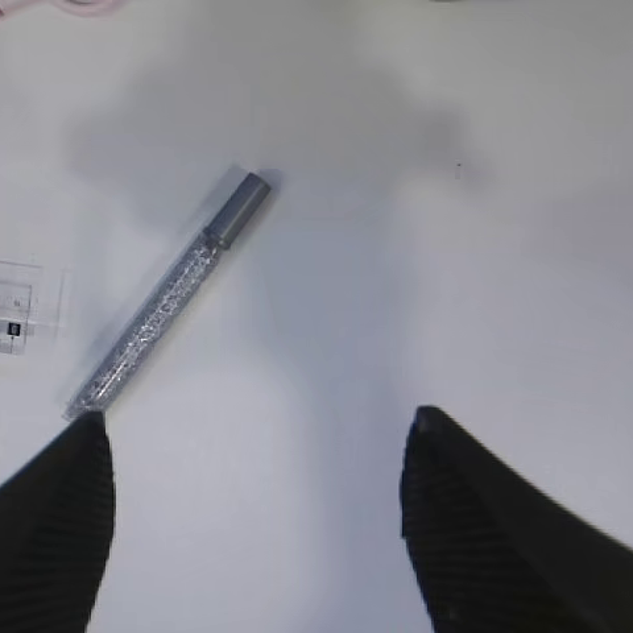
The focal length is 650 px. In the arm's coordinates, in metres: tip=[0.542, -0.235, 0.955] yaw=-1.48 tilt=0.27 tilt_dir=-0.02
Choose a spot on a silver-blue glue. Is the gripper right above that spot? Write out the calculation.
Silver-blue glue: pixel (169, 297)
Spot straight below the gripper: (237, 293)
Offset right in the image ≈ -0.029 m
Offset up in the image ≈ 0.001 m
Image right, in the arm's axes = (cos(yaw), sin(yaw)) = (cos(-1.48), sin(-1.48)) = (0.091, -0.996)
Image up, in the arm's axes = (-sin(yaw), cos(yaw)) = (0.996, 0.091)
Move = offset right × image right + offset up × image up = -0.029 × (0.091, -0.996) + 0.001 × (0.996, 0.091) = (-0.002, 0.029) m
New position = tip + move = (0.542, -0.235) + (-0.002, 0.029) = (0.540, -0.206) m
Distance to move = √((-0.002)² + 0.029²) = 0.029 m
Lined up (within 0.02 m)? 0.029 ≥ 0.02, so no
